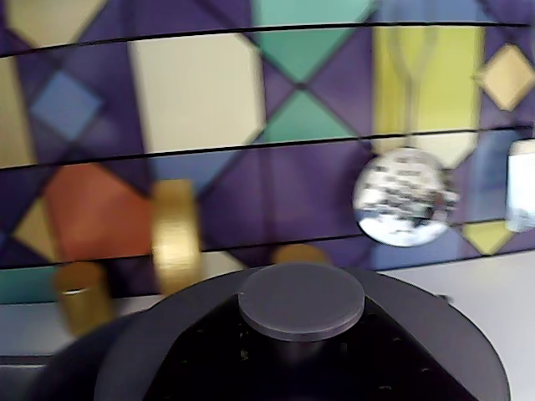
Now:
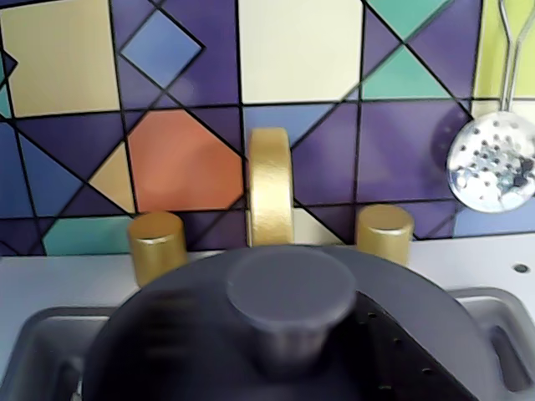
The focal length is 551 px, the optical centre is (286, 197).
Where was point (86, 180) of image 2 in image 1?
[8, 233]
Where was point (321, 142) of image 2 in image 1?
[233, 185]
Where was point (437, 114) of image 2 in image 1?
[343, 153]
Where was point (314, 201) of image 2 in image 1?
[231, 244]
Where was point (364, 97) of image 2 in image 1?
[269, 141]
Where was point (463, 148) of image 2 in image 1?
[368, 185]
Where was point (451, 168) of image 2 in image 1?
[357, 205]
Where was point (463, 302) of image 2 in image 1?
hidden
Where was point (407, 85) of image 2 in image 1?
[311, 127]
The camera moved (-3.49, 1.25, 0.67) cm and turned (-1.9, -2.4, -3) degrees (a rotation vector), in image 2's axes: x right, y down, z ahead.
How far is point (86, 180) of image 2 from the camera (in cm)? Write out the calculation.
Same point in image 1: (8, 233)
Lens distortion: too large to triangulate
Depth by eye ~ 30.8 cm
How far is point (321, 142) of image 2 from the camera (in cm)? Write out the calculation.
Same point in image 1: (233, 185)
Lens distortion: small
Without the rotation = (233, 185) rotated by (1.9, 2.4, 3) degrees = (257, 165)
Shift in x = 257 - 321 = -64 px
Pixels from centre = 257 - 286 = -29 px
Depth = (focal length * move right - pixels from centre * move ahead) / shift = (551 * (-3.49) - (-29) * 0.67) / (-64) = (-1922.99 - (-19.43)) / (-64) = -1903.56 / (-64) = 29.7 cm
